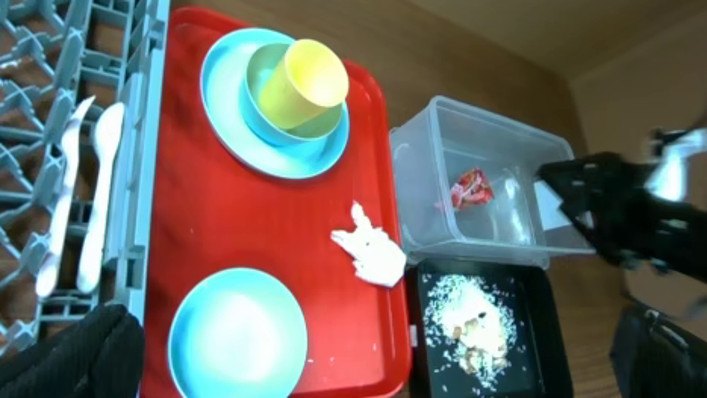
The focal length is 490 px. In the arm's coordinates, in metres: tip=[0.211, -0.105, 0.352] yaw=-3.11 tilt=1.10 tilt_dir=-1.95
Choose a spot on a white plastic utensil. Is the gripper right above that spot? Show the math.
White plastic utensil: pixel (112, 118)
Spot straight below the gripper: (63, 393)
Gap right in the picture ≈ -0.026 m, after correcting for the viewing angle (in raw pixels, the point is right of the landing spot)
Gap up in the picture ≈ 0.202 m
Picture right, in the arm's axes = (cos(yaw), sin(yaw)) = (cos(-3.11), sin(-3.11)) = (-1.000, -0.032)
Picture up, in the arm's axes = (-sin(yaw), cos(yaw)) = (0.032, -1.000)
Move = gap right × picture right + gap up × picture up = -0.026 × (-1.000, -0.032) + 0.202 × (0.032, -1.000) = (0.032, -0.201) m
New position = tip + move = (0.211, -0.105) + (0.032, -0.201) = (0.243, -0.306) m
Length of the move = √(0.032² + (-0.201)²) = 0.204 m
Lined up (within 0.02 m)? 0.204 ≥ 0.02, so no
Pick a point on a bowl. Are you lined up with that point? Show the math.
Bowl: pixel (236, 336)
Spot straight below the gripper: (63, 393)
Gap right in the picture ≈ 0.118 m
Gap up in the picture ≈ 0.049 m
Picture right, in the arm's axes = (cos(yaw), sin(yaw)) = (cos(-3.11), sin(-3.11)) = (-1.000, -0.032)
Picture up, in the arm's axes = (-sin(yaw), cos(yaw)) = (0.032, -1.000)
Move = gap right × picture right + gap up × picture up = 0.118 × (-1.000, -0.032) + 0.049 × (0.032, -1.000) = (-0.116, -0.053) m
New position = tip + move = (0.211, -0.105) + (-0.116, -0.053) = (0.095, -0.158) m
Length of the move = √((-0.116)² + (-0.053)²) = 0.128 m
Lined up (within 0.02 m)? 0.128 ≥ 0.02, so no
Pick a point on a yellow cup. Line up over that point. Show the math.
Yellow cup: pixel (308, 85)
Spot straight below the gripper: (63, 393)
Gap right in the picture ≈ 0.125 m
Gap up in the picture ≈ 0.277 m
Picture right, in the arm's axes = (cos(yaw), sin(yaw)) = (cos(-3.11), sin(-3.11)) = (-1.000, -0.032)
Picture up, in the arm's axes = (-sin(yaw), cos(yaw)) = (0.032, -1.000)
Move = gap right × picture right + gap up × picture up = 0.125 × (-1.000, -0.032) + 0.277 × (0.032, -1.000) = (-0.116, -0.281) m
New position = tip + move = (0.211, -0.105) + (-0.116, -0.281) = (0.095, -0.386) m
Length of the move = √((-0.116)² + (-0.281)²) = 0.304 m
Lined up to begin with (within 0.02 m)? 0.304 ≥ 0.02, so no
